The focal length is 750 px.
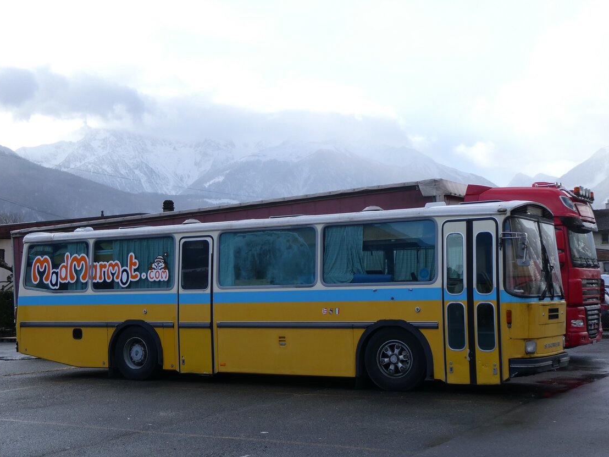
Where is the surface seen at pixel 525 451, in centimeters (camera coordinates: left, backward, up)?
(-208, -701, -210)

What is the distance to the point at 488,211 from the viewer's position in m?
10.5

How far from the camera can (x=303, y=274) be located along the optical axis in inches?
471

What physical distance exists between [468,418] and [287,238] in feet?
15.1

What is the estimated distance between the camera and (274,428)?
8.71m

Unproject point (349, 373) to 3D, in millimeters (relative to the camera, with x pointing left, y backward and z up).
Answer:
(-690, -11335, -2207)

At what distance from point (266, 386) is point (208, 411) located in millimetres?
2532

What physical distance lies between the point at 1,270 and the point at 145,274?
1892 inches

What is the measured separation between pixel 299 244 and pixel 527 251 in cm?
358

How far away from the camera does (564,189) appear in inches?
586

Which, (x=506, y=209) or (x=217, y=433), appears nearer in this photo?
(x=217, y=433)

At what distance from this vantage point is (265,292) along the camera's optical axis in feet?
40.2

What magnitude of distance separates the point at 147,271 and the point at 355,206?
5439 mm

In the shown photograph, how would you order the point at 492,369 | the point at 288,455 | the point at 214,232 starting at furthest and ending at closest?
the point at 214,232
the point at 492,369
the point at 288,455

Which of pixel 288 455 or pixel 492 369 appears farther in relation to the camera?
pixel 492 369

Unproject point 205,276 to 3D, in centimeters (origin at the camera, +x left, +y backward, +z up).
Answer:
(171, -1292, -83)

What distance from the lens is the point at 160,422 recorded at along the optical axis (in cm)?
933

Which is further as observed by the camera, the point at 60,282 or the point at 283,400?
the point at 60,282

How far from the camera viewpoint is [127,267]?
1380 centimetres

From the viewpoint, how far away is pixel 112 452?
25.3 ft

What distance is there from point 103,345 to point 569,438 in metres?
9.08

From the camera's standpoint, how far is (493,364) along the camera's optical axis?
10141 millimetres

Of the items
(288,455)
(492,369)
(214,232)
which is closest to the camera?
(288,455)
